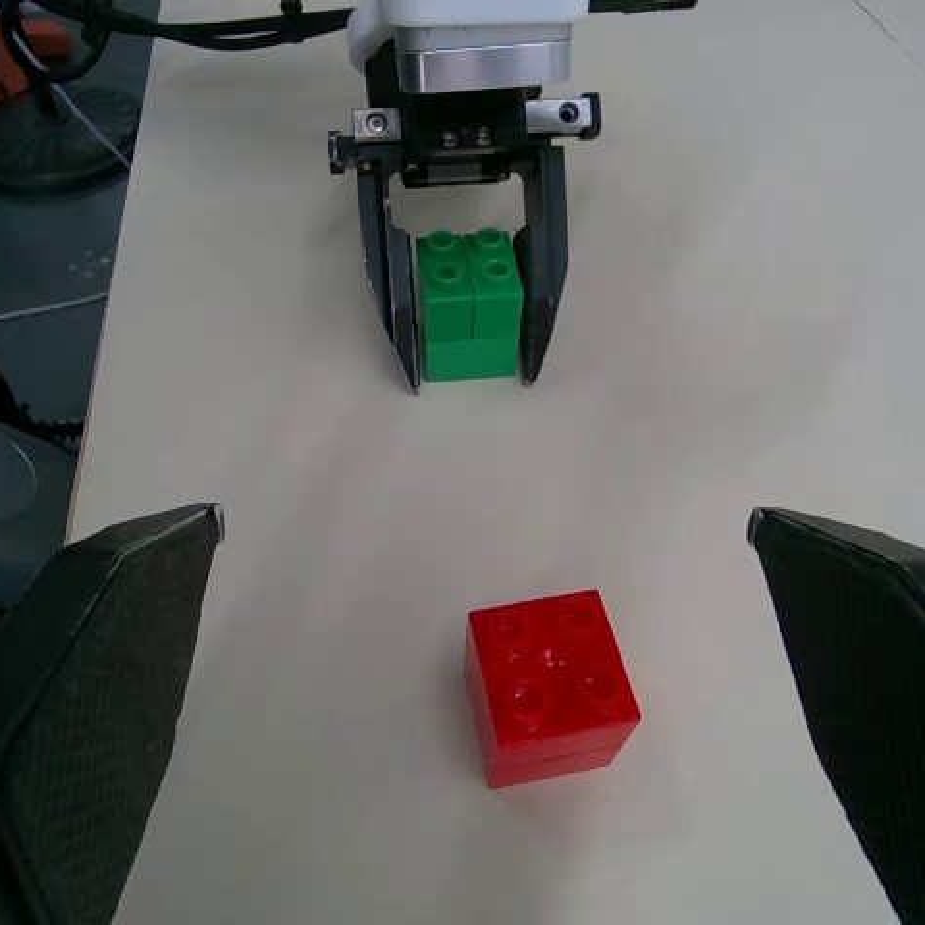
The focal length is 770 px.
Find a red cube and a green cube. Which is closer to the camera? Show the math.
Red cube: at (555, 712), depth ≈ 15.7 cm
Green cube: at (448, 299), depth ≈ 22.9 cm
Compare the depths: 15.7 < 22.9
Closer: red cube
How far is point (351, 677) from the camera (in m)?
0.198
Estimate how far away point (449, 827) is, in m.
0.178
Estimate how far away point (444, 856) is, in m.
0.174
